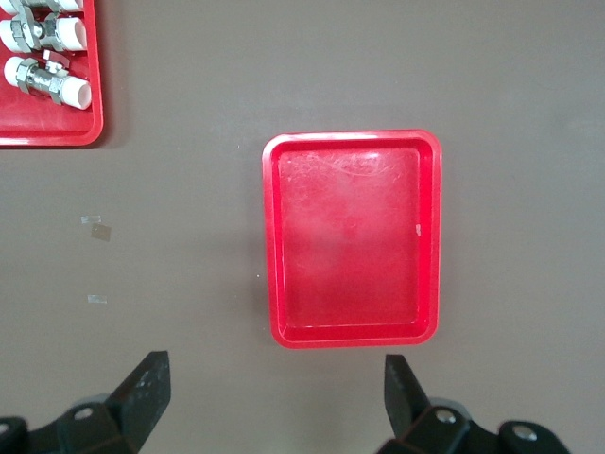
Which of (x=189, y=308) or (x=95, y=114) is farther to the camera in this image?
(x=189, y=308)

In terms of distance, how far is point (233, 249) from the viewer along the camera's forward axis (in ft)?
1.93

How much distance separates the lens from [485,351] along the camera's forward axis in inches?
24.27

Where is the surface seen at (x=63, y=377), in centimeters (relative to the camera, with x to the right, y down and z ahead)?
(-41.2, 25.6, 62.0)

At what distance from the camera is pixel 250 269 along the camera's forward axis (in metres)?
0.59

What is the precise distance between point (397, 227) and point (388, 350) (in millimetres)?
210

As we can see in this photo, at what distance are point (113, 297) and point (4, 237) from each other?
197 mm

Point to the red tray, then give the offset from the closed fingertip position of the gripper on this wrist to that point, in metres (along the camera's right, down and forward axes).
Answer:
[352,236], offset (0.086, -0.046, 0.422)

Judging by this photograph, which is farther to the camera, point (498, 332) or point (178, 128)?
point (498, 332)

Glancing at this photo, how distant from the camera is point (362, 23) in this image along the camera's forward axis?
0.54 meters

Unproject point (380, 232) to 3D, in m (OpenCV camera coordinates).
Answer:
(0.121, 0.006, 0.585)

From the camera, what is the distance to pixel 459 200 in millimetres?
579

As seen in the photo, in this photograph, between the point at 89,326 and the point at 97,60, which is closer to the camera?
the point at 97,60

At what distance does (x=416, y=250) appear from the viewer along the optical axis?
58.9 centimetres

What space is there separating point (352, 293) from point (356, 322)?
0.05m

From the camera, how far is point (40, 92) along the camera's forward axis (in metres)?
0.52

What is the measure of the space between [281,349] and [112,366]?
0.29 metres

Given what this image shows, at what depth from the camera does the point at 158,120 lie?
0.56 metres
